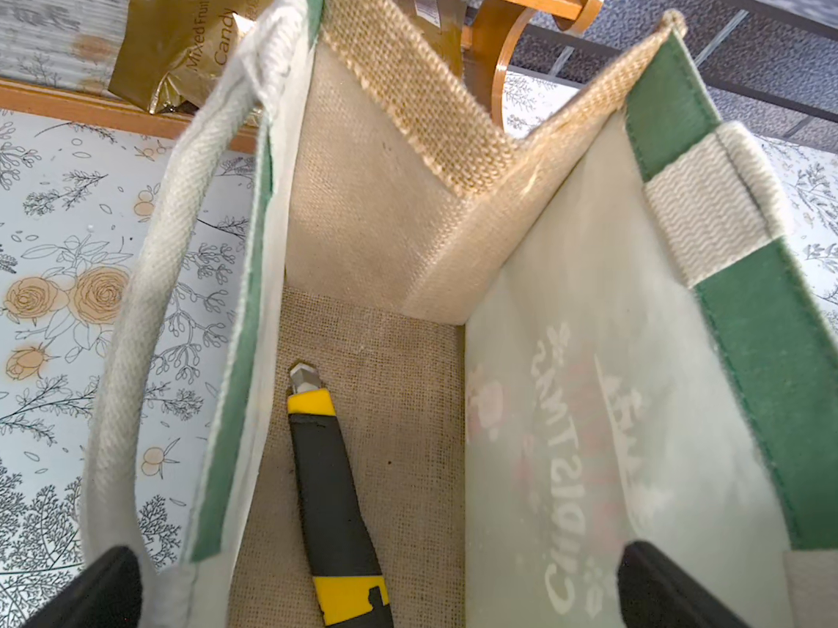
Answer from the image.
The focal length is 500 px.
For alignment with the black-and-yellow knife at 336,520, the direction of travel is left.
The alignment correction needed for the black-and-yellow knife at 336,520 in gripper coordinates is 0.02 metres left and 0.15 metres down.
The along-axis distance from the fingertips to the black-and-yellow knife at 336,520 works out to 0.13 metres.
